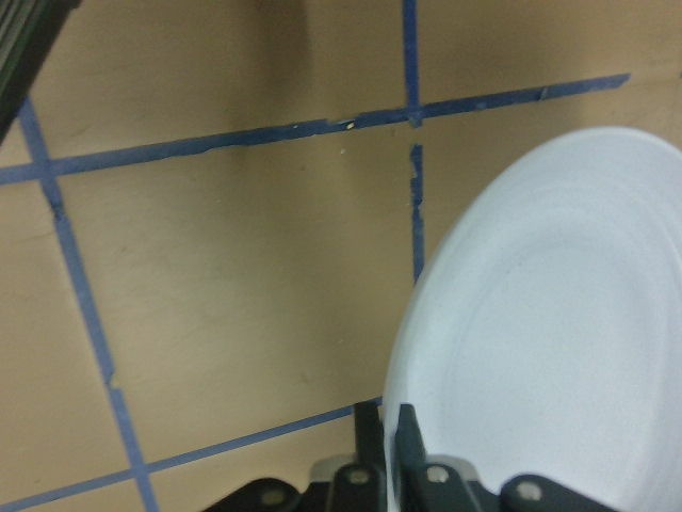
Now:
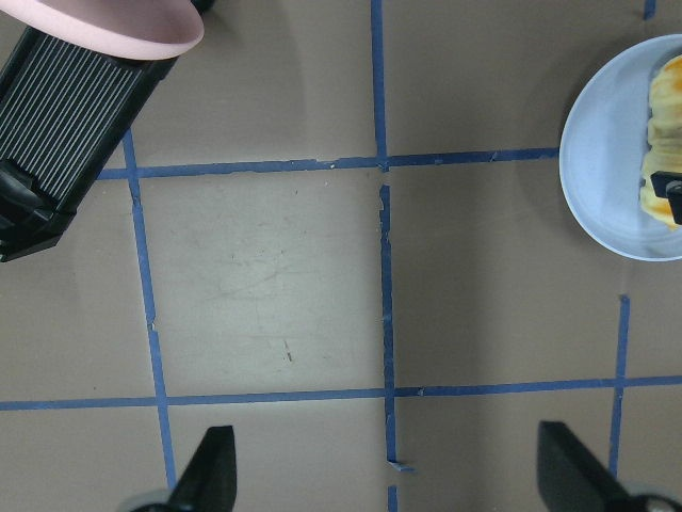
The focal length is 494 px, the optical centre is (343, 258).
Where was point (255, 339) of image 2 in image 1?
[261, 368]
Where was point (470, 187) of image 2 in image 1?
[513, 138]
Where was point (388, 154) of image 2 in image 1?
[421, 102]
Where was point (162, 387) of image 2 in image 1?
[138, 455]
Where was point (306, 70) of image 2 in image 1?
out of view
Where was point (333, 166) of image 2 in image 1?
[350, 127]
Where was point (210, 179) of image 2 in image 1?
[174, 164]
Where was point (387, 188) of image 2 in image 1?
[419, 148]
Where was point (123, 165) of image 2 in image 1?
[25, 160]
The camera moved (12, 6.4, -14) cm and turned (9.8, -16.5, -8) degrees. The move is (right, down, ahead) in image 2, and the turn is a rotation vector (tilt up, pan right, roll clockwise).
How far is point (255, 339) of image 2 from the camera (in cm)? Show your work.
Match in image 1: (261, 368)
Lens distortion: small
With the camera's turn undone = (261, 368) rotated by (-9.8, 16.5, 8) degrees = (382, 456)
Parallax in x = 382 - 255 = 127 px
Pixels from centre = 382 - 343 = 39 px
Depth = (focal length * move right - pixels from centre * move ahead) / parallax = (494 * 12 - 39 * (-14)) / 127 = (5928 - (-546)) / 127 = 6474 / 127 = 51.0 cm
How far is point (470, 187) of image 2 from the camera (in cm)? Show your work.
Match in image 1: (513, 138)
Lens distortion: small
With the camera's turn undone = (513, 138) rotated by (-9.8, 16.5, 8) degrees = (700, 252)
Parallax in x = 700 - 470 = 230 px
Pixels from centre = 700 - 343 = 357 px
Depth = (focal length * move right - pixels from centre * move ahead) / parallax = (494 * 12 - 357 * (-14)) / 230 = (5928 - (-4998)) / 230 = 10926 / 230 = 47.5 cm
